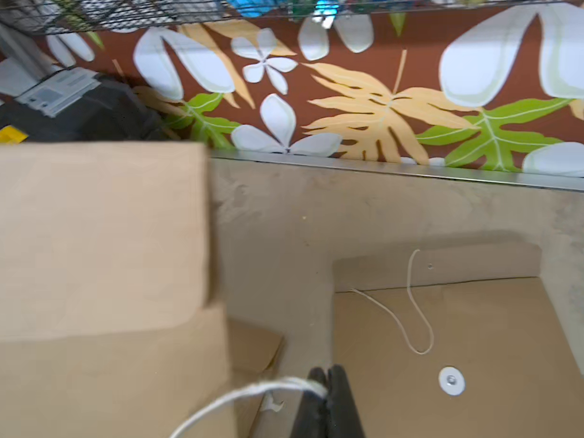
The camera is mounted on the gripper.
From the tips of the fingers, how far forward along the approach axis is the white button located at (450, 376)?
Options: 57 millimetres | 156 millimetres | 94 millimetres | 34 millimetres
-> 156 millimetres
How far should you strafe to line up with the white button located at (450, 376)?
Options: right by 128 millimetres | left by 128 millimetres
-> right by 128 millimetres
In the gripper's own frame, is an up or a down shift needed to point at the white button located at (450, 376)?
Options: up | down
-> down
